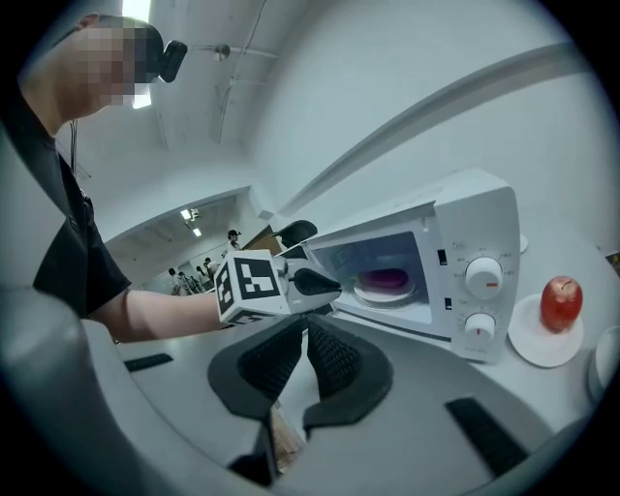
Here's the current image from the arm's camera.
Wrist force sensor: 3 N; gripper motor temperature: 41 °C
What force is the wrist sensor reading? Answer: The wrist force sensor reads 3 N.
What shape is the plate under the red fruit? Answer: The plate is round.
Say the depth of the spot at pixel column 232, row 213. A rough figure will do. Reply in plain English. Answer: The photo places the spot at pixel column 232, row 213 at a depth of 4.5 m.
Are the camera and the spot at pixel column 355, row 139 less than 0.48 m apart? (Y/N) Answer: N
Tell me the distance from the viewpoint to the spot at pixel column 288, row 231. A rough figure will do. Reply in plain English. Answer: Looking through the camera, the spot at pixel column 288, row 231 is about 0.9 m away.
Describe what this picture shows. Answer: A wide-angle view from a gripper shows a white microwave with a purple eggplant on a plate inside, a red apple on a plate beside it, and a person in a dark shirt holding another gripper device.
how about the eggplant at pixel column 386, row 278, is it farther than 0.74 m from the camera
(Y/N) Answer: N
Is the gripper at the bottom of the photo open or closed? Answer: Mostly closed, tips nearly together
